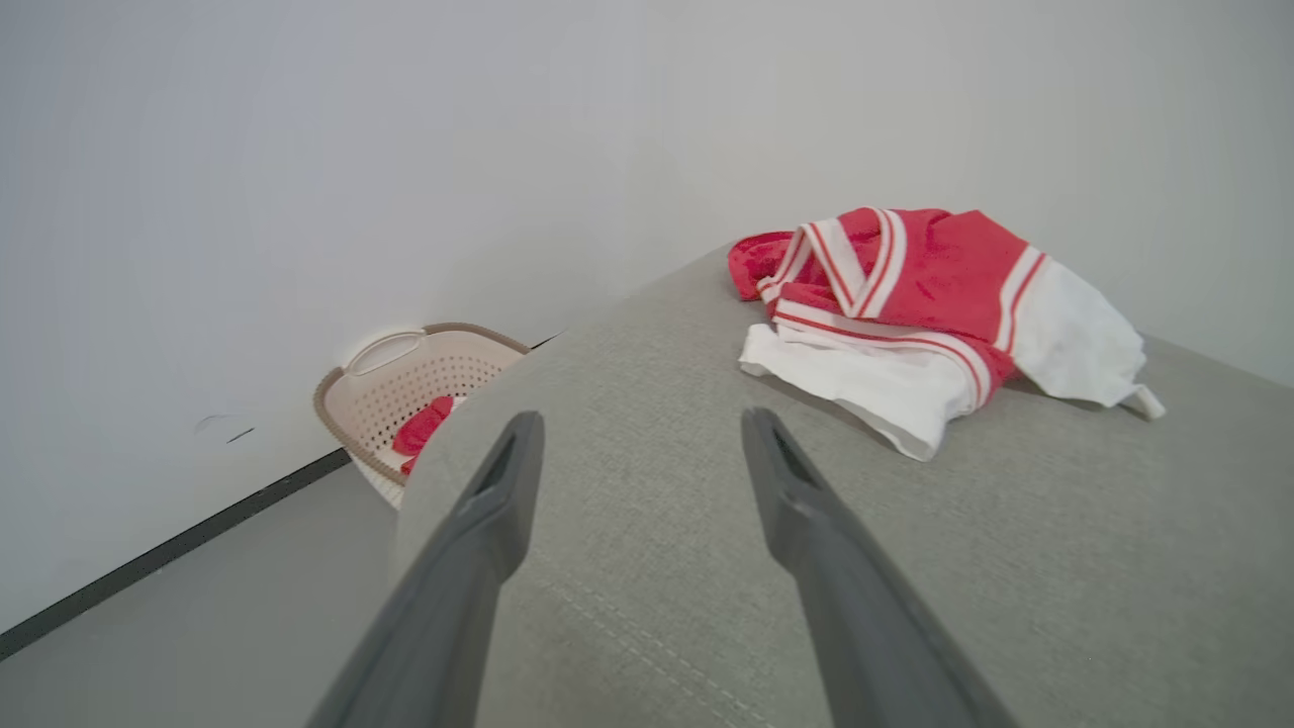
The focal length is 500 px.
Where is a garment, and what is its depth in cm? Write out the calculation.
Pixel: (892, 281)
Opposite edges: (769, 314), (1118, 314)
Size in pixels = 1118 - 769 = 349 px
Real size ≈ 23.1 cm
Depth = focal length × real size / size in pixels = 500 × 23.1 / 349 = 33.1 cm
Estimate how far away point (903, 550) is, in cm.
22.5
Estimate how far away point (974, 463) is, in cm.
26.1
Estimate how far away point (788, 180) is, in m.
0.702
